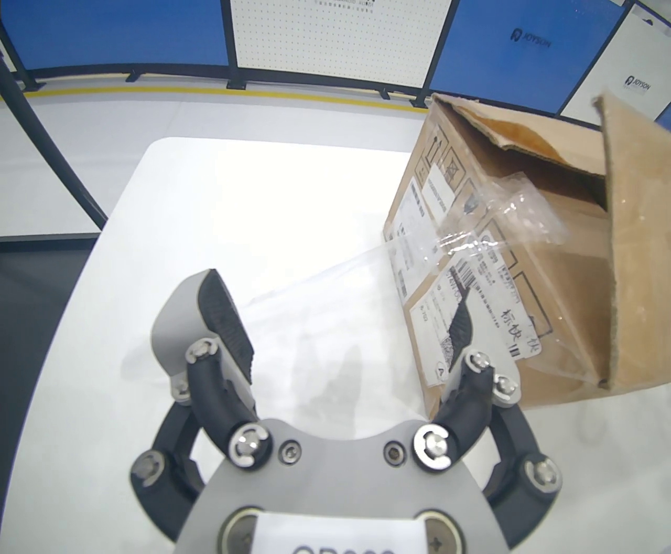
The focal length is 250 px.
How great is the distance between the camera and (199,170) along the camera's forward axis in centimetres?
35.4

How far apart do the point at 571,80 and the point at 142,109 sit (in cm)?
327.1

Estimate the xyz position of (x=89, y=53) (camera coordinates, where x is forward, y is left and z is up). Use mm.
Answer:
(1390, 1601, 1406)

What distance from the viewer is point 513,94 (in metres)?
2.05

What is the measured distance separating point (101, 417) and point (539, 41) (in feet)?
9.75

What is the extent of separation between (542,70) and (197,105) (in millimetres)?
2662

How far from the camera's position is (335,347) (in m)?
0.25

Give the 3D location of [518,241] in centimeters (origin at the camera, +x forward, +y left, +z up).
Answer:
(13.5, -9.6, 1.9)

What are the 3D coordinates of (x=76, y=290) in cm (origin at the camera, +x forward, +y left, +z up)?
(23.5, 26.7, -1.4)

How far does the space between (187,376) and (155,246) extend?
0.872 feet

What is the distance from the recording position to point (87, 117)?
125.3 cm

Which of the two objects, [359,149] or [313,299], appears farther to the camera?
[359,149]

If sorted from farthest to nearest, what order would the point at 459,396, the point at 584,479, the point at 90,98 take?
1. the point at 90,98
2. the point at 584,479
3. the point at 459,396

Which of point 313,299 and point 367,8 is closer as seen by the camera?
point 313,299

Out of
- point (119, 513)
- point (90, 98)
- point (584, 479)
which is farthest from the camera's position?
point (90, 98)

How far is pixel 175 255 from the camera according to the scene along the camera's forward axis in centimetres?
27.5

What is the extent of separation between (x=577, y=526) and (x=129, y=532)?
1.164ft

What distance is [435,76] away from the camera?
6.304 feet

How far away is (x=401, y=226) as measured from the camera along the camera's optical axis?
0.936 ft

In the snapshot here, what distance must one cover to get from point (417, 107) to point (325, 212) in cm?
229.7

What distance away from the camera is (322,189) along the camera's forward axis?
37.4cm

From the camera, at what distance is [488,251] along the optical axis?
0.15 metres
